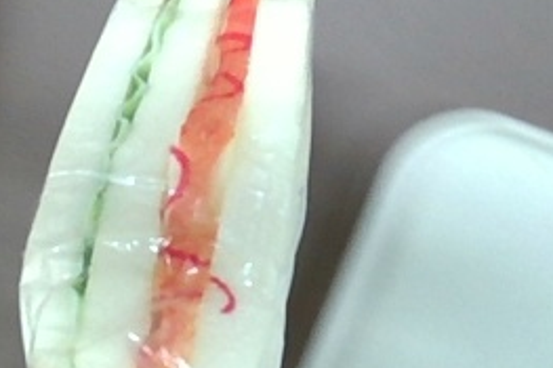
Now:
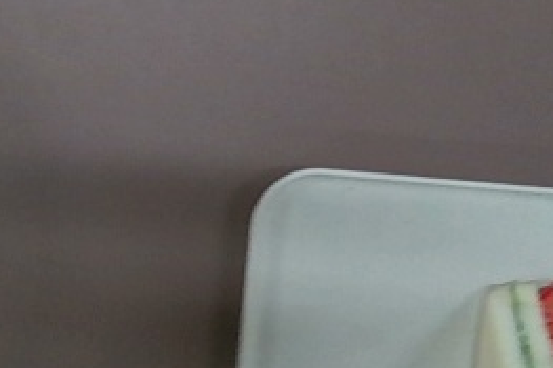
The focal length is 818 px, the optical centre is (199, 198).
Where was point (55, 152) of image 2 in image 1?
hidden
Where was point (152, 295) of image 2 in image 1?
hidden
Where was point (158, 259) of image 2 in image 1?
hidden
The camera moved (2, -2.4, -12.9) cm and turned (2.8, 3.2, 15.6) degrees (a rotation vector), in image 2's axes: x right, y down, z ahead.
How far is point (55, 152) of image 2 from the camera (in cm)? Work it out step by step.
Match in image 1: hidden, so can't triangulate
Depth by eye ≈ 43.6 cm
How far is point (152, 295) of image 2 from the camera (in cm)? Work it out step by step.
Match in image 1: hidden, so can't triangulate
Depth by eye ≈ 45.2 cm
